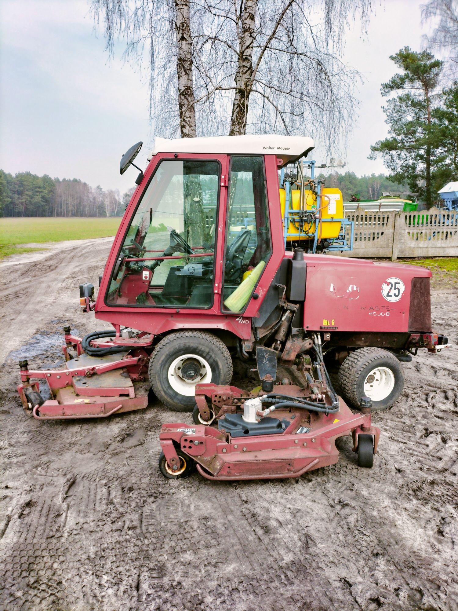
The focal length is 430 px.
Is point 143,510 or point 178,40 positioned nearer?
point 143,510

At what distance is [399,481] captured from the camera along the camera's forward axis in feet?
10.1

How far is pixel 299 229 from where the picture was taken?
11422 millimetres

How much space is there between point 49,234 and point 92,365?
2529 cm

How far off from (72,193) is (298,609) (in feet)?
242

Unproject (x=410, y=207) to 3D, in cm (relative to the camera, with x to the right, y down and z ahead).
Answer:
(823, -442, 1947)

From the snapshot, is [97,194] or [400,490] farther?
[97,194]

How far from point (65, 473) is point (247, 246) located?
2368 millimetres

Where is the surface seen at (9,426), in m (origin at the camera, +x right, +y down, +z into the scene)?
(-1.95, 1.07, 3.80)

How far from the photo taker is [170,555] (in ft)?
7.81

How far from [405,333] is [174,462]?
2.58 meters

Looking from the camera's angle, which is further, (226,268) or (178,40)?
(178,40)

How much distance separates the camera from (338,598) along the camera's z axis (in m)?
2.12

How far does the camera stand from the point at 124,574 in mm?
2244

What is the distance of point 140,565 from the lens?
7.57 ft

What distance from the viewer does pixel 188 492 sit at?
9.61 feet

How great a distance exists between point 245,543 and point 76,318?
243 inches

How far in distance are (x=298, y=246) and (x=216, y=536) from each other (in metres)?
10.1

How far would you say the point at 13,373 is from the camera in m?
5.11

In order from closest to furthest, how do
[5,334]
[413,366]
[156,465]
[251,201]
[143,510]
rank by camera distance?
[143,510], [156,465], [251,201], [413,366], [5,334]

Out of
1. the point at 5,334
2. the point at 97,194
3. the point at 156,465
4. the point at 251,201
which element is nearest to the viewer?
the point at 156,465

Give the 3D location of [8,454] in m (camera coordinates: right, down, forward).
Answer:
(-1.73, 1.17, 3.38)

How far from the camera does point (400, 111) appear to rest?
2236 cm
